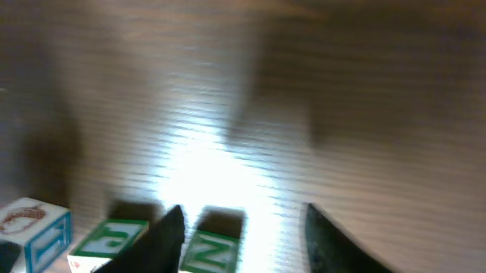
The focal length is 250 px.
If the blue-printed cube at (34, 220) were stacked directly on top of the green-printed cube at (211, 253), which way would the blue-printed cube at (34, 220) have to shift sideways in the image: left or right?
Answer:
right
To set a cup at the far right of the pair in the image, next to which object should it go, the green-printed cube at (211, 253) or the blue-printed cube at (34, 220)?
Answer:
the green-printed cube
